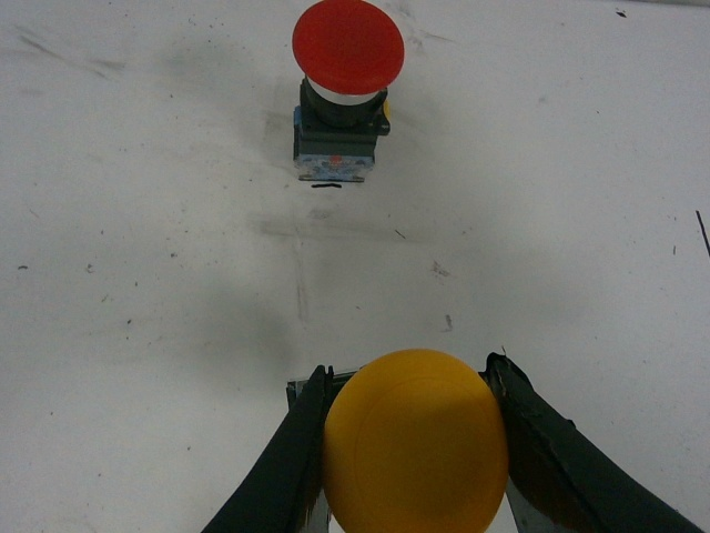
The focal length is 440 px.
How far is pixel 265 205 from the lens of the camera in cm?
21.3

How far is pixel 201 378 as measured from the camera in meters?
0.187

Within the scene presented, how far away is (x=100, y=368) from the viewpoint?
184 millimetres

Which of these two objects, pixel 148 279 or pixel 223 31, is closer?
pixel 148 279

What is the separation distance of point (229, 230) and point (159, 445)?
0.318ft

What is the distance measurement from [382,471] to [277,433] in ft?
0.064

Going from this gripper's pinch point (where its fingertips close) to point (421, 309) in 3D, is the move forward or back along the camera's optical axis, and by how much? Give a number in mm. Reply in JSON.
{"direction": "forward", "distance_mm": 108}

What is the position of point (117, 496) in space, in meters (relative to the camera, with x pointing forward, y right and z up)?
(0.172, -0.094, -0.088)

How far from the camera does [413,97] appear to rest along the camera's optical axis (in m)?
0.243

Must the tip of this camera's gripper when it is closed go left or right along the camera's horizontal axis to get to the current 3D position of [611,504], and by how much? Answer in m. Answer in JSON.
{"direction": "right", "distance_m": 0.028}

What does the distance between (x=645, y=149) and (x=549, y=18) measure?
10.1 centimetres

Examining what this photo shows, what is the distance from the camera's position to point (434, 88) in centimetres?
24.7

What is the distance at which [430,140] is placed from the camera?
0.236m

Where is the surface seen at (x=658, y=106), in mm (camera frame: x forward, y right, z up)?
(266, 184, 101)

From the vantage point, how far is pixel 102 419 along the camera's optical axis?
0.178 meters

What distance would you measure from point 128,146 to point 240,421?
0.141 meters

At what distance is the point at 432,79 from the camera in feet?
0.814

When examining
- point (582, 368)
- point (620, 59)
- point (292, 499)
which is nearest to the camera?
point (292, 499)

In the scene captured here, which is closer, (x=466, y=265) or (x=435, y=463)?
(x=435, y=463)

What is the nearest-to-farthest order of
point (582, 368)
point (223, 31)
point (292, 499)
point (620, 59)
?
point (292, 499)
point (582, 368)
point (223, 31)
point (620, 59)

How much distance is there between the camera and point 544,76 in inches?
10.24

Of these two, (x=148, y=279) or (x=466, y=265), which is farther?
(x=466, y=265)

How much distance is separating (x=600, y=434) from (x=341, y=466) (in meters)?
0.177

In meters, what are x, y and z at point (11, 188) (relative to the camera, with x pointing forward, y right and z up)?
(0.200, -0.157, 0.038)

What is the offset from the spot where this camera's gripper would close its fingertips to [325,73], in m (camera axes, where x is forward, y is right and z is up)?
(0.052, -0.018, 0.091)

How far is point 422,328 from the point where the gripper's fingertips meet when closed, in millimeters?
108
